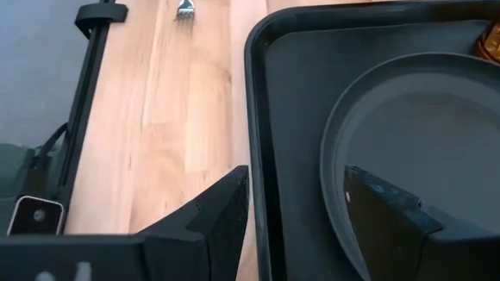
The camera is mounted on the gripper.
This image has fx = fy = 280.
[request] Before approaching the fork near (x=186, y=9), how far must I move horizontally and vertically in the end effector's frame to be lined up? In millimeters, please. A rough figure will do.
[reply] To center the fork near (x=186, y=9) on the tool axis, the gripper moves 124 millimetres to the left and 73 millimetres up.
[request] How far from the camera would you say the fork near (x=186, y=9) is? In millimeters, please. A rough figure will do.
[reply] Its depth is about 362 millimetres.
